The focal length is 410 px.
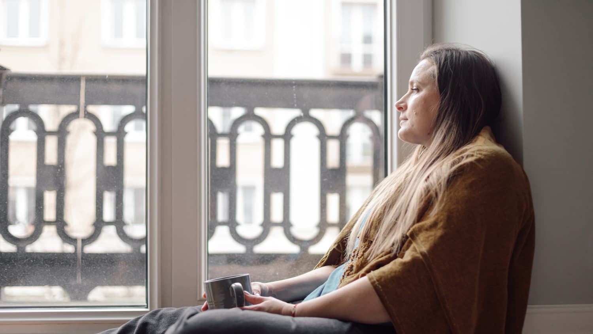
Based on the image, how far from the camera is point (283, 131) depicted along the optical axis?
1.54 meters

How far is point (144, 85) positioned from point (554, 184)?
1.33 m

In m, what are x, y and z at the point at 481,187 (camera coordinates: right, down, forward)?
(0.40, 0.04, 0.88)

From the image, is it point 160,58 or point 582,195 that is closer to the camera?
point 582,195

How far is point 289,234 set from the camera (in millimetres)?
1546

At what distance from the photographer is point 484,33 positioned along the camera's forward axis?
3.83 ft

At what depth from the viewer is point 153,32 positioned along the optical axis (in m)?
1.43

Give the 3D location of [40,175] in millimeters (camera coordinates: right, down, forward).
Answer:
(-932, 29, 1478)

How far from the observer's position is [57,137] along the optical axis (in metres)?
1.48

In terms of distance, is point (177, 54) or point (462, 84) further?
point (177, 54)

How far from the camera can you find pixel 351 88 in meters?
1.56

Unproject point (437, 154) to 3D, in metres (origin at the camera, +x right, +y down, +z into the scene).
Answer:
(0.36, -0.03, 1.03)

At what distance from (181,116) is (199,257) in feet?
1.63

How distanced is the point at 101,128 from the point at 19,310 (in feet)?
2.31

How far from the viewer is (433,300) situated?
87 centimetres

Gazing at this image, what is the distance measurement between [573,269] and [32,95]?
179 centimetres

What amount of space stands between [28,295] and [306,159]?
1125mm

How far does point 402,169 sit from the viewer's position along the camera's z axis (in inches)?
47.8

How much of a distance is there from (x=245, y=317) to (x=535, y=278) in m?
0.72

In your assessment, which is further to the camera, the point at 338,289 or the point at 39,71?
the point at 39,71

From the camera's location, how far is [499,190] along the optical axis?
88 centimetres
